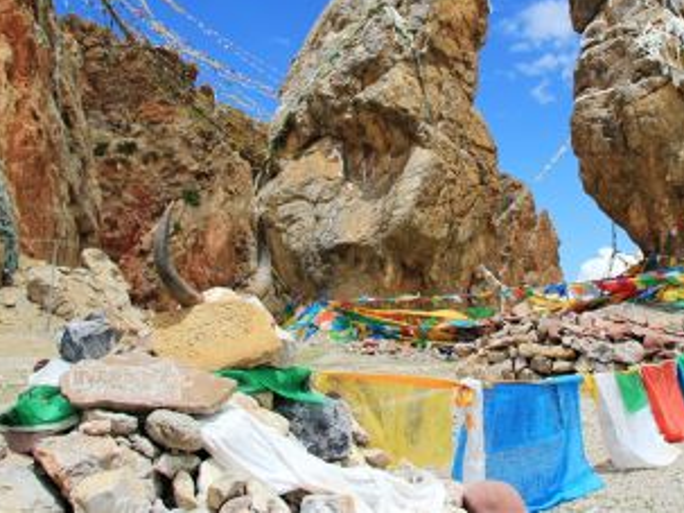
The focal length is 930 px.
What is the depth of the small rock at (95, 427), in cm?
402.3
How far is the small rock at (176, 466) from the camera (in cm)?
403.3
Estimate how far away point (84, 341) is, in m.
4.973
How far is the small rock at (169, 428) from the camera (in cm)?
407.0
